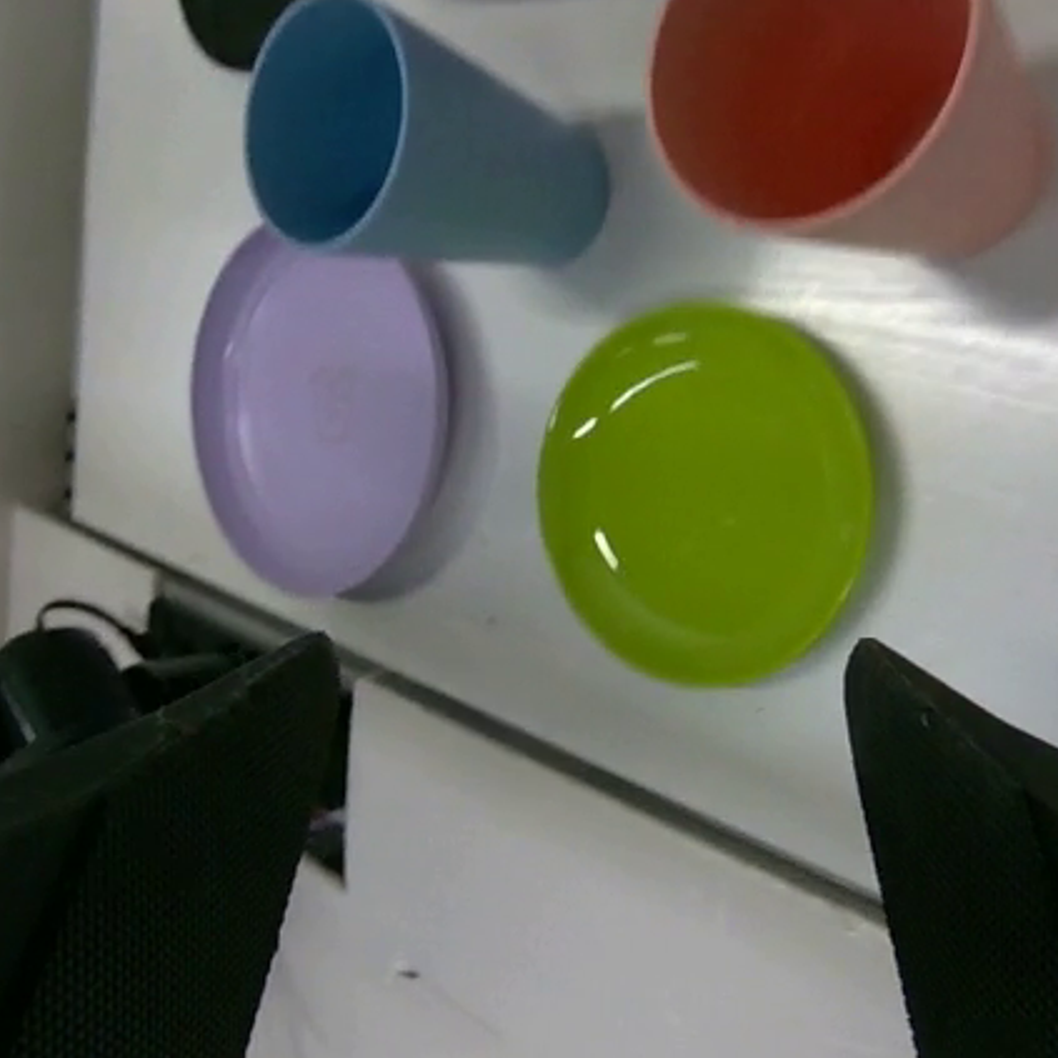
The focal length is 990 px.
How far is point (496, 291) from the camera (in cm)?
45.8
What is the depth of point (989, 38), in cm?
21.5
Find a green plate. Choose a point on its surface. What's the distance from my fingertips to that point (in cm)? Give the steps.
Where the fingertips would meet: at (588, 657), depth ~ 14.9 cm
Green plate: at (701, 461), depth ~ 39.7 cm
Ahead = object depth - fingertip depth = 39.7 - 14.9 = 24.8 cm
Right of the fingertips ~ 3.6 cm
Down from the fingertips ~ -4.7 cm
Total distance = sqrt(ahead**2 + right**2 + down**2) = sqrt(24.8**2 + 3.6**2 + (-4.7)**2) = 25.5 cm
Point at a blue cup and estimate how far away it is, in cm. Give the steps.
Pixel: (351, 163)
Edge pixels: (256, 73), (563, 262)
Apparent size = sqrt((563 - 256)**2 + (262 - 73)**2) = 361 px
Physical size ~ 13.5 cm
Distance = focal length * physical size / apparent size = 990 * 13.5 / 361 = 37.0 cm
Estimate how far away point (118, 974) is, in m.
0.085
